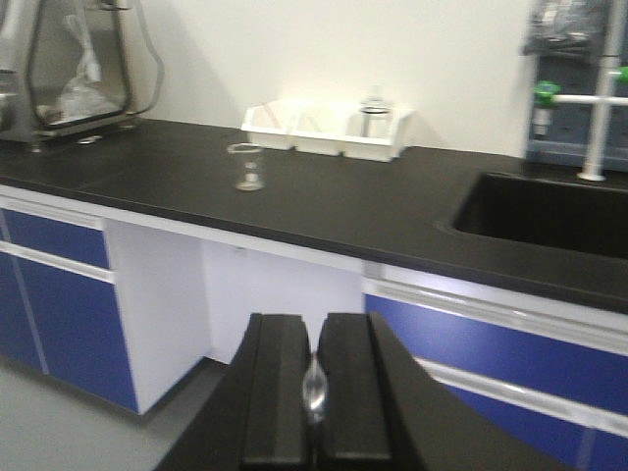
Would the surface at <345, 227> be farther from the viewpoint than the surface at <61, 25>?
No.

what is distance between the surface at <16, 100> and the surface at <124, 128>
0.40 m.

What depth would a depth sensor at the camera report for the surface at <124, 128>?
1.74 m.

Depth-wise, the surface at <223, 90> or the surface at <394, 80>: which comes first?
The surface at <394, 80>.

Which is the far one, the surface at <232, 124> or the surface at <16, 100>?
The surface at <232, 124>.

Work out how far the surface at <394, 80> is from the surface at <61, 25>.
1.02 m.

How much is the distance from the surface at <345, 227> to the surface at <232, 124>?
0.99 m.

